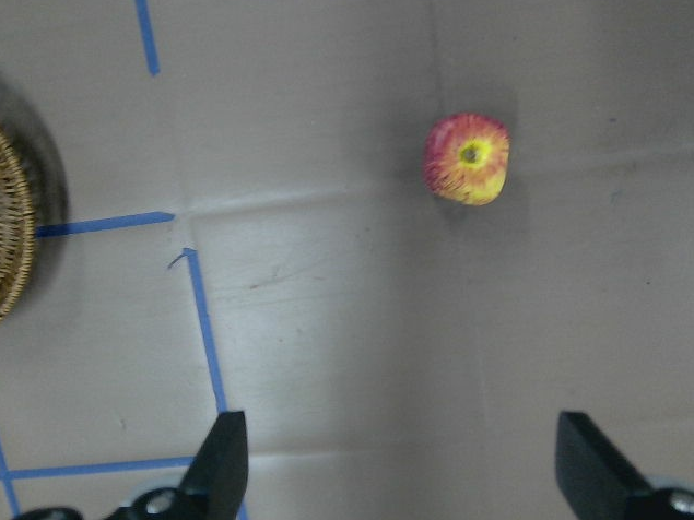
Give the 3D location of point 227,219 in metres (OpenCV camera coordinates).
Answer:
(-0.103, -0.036, 0.439)

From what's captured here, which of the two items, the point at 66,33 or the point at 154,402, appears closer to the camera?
the point at 66,33

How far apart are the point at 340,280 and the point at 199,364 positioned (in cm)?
15.2

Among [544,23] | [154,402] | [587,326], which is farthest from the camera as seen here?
[154,402]

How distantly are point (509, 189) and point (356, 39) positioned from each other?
17.7cm

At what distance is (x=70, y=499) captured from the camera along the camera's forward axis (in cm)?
49.6

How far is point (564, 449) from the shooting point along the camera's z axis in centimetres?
13.9

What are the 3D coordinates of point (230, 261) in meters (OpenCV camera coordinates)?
(-0.103, 0.001, 0.445)

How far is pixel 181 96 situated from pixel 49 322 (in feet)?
0.784

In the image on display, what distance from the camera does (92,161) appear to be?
1.430ft

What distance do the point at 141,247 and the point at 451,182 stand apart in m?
0.274

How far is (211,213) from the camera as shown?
439 millimetres

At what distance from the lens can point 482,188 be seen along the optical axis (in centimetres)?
36.0

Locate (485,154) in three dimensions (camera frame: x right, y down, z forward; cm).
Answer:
(9.8, -7.5, 35.7)

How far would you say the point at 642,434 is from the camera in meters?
0.453

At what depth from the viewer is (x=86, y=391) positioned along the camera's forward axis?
0.474 m

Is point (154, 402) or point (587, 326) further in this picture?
point (154, 402)

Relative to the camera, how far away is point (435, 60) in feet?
1.351

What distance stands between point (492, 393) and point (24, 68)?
49.2cm

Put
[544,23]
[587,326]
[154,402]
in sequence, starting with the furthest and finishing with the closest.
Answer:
[154,402], [587,326], [544,23]

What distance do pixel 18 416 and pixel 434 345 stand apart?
0.399 metres

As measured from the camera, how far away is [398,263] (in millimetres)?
438

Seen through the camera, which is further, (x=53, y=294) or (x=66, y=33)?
(x=53, y=294)
